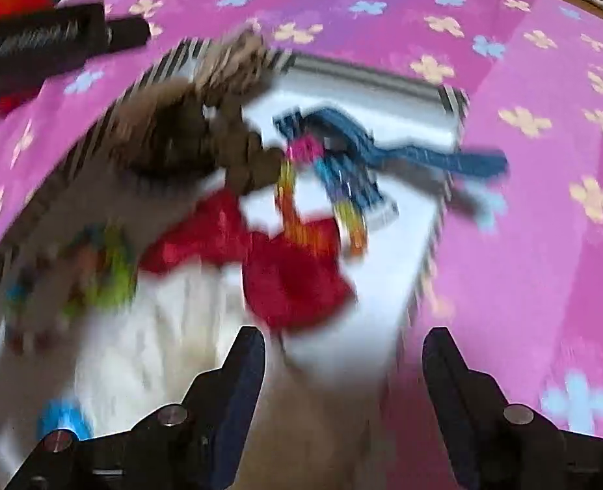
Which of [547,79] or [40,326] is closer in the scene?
[40,326]

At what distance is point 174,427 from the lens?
76mm

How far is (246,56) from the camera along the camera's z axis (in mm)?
241

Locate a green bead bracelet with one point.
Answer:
(106, 263)

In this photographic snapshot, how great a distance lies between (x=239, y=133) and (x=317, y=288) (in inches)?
4.29

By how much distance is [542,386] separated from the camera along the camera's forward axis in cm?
16.5

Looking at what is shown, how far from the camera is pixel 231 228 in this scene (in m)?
0.204

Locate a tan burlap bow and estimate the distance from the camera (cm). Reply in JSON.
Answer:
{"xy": [216, 100], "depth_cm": 23.9}

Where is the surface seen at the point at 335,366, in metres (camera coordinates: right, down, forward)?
(0.015, 0.056, 0.180)

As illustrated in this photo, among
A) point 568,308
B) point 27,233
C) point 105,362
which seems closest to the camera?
point 105,362

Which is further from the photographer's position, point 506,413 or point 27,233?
point 27,233

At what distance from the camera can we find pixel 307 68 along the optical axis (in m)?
0.262

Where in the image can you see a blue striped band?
(353, 146)

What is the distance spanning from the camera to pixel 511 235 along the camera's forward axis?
21.2 cm

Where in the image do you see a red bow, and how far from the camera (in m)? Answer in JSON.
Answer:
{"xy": [288, 269], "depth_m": 0.184}

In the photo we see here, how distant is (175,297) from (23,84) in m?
0.111

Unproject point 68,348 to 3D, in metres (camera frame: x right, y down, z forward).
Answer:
(-0.129, 0.057, 0.190)

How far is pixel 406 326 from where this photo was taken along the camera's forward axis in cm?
18.7

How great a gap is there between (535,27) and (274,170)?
36.8 centimetres

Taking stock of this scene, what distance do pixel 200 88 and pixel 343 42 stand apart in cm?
16.4

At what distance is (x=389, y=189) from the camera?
0.231m
